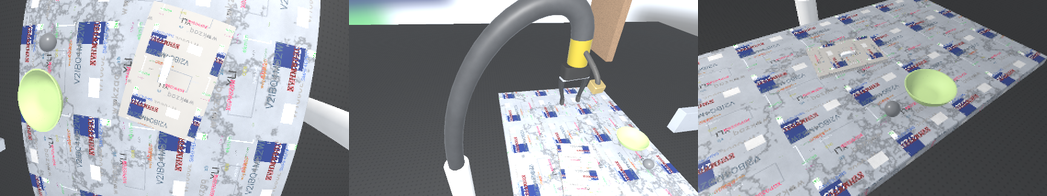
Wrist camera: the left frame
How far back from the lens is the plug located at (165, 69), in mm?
355mm
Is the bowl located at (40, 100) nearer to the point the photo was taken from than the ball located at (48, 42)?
no
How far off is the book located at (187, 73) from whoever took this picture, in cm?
36.4cm
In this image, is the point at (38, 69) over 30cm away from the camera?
yes
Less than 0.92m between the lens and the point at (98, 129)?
yes
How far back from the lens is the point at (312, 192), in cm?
106.0cm
